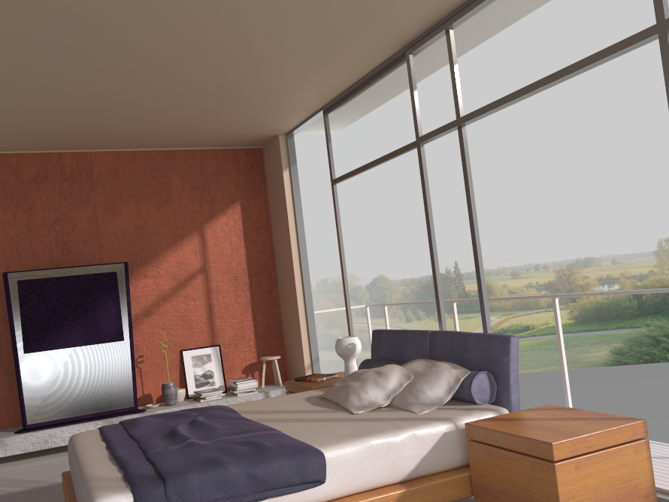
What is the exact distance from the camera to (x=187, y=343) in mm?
7596

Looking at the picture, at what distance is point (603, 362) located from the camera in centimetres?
2256

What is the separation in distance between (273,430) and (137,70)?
3014mm

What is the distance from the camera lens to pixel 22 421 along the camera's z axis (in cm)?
640

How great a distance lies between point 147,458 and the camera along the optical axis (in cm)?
329

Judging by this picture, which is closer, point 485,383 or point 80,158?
point 485,383

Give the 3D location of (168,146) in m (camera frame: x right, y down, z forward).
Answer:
(-1.90, -1.20, 7.61)

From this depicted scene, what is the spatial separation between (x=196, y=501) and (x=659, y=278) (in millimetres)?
22360

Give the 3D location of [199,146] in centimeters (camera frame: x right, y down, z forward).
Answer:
(-159, -123, 783)

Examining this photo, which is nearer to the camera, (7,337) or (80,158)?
(7,337)

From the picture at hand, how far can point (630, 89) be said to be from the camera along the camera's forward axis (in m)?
22.6

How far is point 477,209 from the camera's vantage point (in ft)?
77.8

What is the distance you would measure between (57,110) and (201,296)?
108 inches

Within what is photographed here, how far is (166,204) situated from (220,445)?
476cm

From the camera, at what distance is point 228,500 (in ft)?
9.68

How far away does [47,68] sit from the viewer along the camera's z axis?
484 cm

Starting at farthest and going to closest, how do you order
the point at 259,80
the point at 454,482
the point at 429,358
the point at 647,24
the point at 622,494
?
the point at 647,24 → the point at 259,80 → the point at 429,358 → the point at 454,482 → the point at 622,494

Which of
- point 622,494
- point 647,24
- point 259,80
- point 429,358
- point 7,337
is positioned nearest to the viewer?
point 622,494

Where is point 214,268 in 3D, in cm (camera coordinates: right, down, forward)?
(-141, 21, 781)

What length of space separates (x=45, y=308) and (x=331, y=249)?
18.6 meters

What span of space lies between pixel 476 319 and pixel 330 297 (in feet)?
17.6

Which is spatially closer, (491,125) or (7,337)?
(7,337)

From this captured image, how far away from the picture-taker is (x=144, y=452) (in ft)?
11.3
